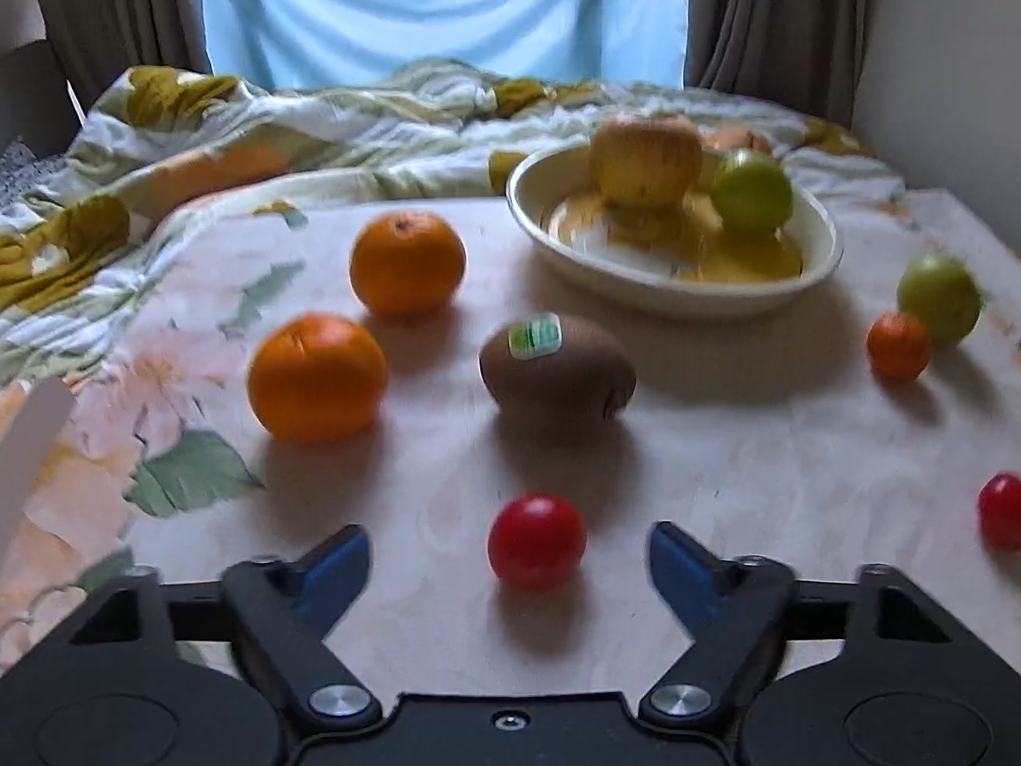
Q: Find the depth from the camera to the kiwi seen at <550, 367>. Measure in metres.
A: around 0.208 m
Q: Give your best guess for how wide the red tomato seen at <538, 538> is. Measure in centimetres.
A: around 3.0 cm
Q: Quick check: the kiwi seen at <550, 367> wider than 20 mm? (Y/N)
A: Y
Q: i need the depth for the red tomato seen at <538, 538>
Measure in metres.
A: around 0.175 m
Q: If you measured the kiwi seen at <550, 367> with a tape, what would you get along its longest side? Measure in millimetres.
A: around 60 mm
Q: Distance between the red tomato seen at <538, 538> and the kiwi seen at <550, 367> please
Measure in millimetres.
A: around 64 mm
